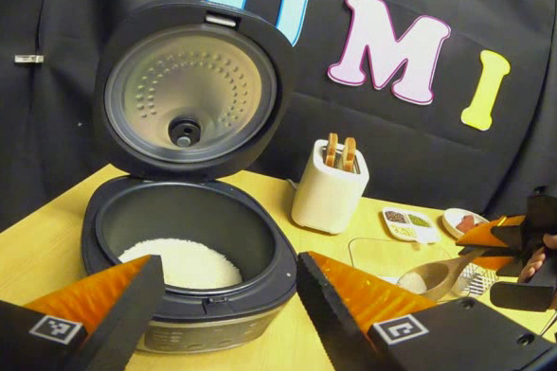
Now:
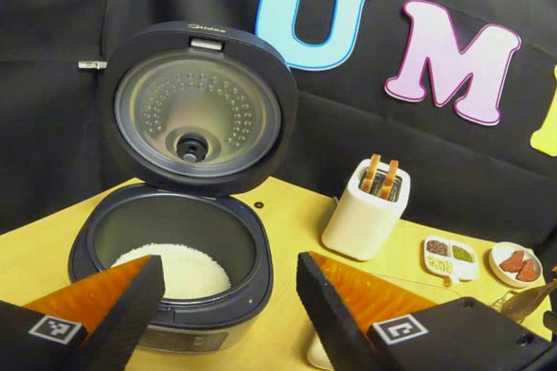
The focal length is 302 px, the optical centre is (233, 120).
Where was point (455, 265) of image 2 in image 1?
[416, 230]
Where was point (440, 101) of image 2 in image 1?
[378, 85]
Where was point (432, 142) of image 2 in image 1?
[372, 122]
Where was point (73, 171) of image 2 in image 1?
[13, 179]
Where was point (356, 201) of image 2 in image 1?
[325, 176]
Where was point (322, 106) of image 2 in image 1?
hidden
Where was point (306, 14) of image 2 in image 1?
[253, 5]
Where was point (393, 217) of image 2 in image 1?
[359, 189]
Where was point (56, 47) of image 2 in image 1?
out of view
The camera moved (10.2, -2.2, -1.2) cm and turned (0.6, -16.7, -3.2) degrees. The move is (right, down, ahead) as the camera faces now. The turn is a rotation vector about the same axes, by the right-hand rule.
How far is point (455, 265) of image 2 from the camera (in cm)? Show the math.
Same point in image 1: (416, 230)
Lens distortion: too large to triangulate
Depth ~ 47.0 cm
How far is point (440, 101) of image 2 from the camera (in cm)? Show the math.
Same point in image 1: (378, 85)
Lens distortion: too large to triangulate
Depth ~ 65.1 cm
